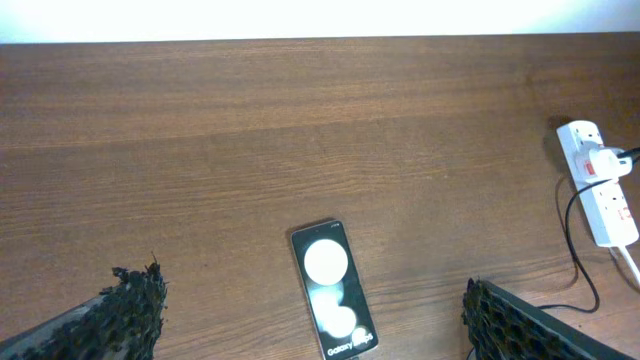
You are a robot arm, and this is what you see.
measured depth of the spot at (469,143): 51.8 centimetres
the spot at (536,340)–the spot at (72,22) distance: 53.9 centimetres
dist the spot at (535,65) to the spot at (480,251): 37.6 centimetres
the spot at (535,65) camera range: 59.3 centimetres
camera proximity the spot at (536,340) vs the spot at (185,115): The spot at (536,340)
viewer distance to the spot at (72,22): 40.0 centimetres
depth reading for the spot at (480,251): 47.1 centimetres
